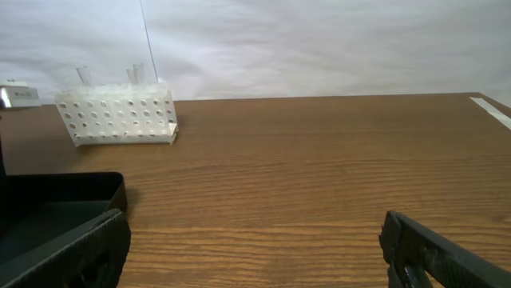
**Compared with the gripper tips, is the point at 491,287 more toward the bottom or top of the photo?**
Bottom.

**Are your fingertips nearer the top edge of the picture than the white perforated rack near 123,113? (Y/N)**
N.

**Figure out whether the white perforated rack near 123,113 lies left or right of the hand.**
Left.

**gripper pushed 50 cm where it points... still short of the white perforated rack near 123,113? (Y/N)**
N.

